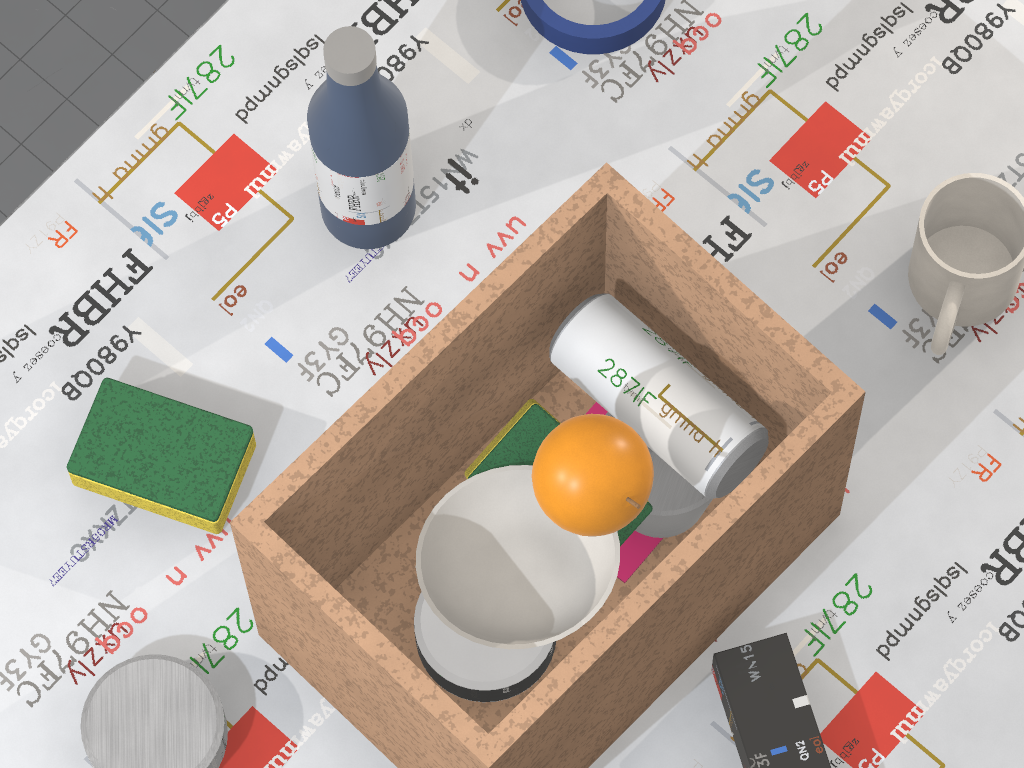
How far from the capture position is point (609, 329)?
230.5 cm

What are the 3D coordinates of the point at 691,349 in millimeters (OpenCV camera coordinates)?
(106, -20, 2342)

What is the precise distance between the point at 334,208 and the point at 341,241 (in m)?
0.05

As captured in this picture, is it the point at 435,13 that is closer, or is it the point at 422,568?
the point at 422,568

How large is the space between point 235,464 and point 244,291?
0.421 feet

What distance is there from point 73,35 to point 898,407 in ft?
3.86

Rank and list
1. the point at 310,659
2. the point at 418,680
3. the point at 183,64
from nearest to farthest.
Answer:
1. the point at 418,680
2. the point at 310,659
3. the point at 183,64

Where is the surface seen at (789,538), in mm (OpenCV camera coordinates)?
(164, 91, 2335)

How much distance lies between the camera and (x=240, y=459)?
2.39 metres

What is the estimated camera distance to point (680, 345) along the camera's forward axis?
235.3cm

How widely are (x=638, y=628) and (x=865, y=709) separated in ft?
0.80

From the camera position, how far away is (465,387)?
7.552 ft

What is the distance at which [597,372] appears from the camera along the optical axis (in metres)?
2.30

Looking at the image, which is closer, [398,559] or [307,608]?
[307,608]

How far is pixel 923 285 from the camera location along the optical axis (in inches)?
95.46

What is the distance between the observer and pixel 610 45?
2.51 m

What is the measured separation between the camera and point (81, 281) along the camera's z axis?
2.47m
